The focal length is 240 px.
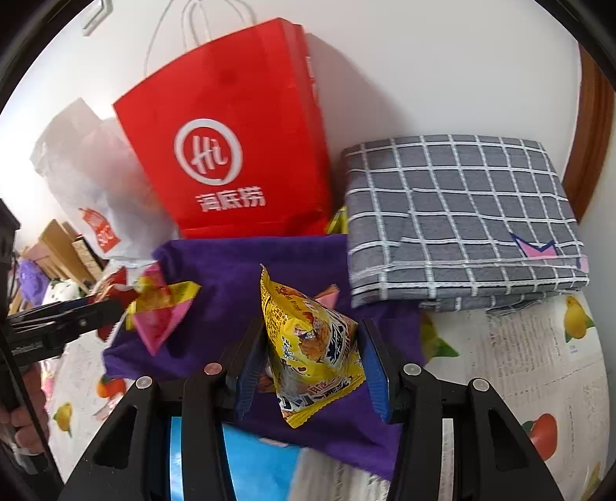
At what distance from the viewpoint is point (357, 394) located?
0.538ft

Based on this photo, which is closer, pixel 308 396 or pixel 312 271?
pixel 308 396

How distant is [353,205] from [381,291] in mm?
107

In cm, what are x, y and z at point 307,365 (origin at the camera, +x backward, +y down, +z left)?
(-9.0, 4.7, 0.1)

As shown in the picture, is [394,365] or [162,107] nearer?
[394,365]

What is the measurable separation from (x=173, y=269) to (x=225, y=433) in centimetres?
26.8

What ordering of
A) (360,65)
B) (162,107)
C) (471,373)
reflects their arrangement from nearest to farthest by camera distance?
(471,373), (162,107), (360,65)

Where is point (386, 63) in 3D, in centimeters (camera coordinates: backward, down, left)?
(-22.2, -23.9, -9.7)

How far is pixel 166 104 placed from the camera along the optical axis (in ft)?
0.612

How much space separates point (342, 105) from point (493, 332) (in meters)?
0.329

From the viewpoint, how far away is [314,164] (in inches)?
9.21

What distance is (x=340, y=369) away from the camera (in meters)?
0.100

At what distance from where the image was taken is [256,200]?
0.884 ft

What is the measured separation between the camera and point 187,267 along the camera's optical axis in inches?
12.95

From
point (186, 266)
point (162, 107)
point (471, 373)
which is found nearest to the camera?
point (471, 373)

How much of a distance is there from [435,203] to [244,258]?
0.247 meters

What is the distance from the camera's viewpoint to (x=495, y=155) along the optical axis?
23.9cm

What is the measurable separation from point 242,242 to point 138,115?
21.7 cm

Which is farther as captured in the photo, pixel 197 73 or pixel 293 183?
pixel 293 183

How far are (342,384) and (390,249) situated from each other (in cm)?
13.8

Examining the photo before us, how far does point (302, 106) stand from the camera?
191mm

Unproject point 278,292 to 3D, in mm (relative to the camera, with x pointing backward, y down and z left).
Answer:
(-110, 20, 14)

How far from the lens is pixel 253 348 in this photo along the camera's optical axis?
3.51 inches
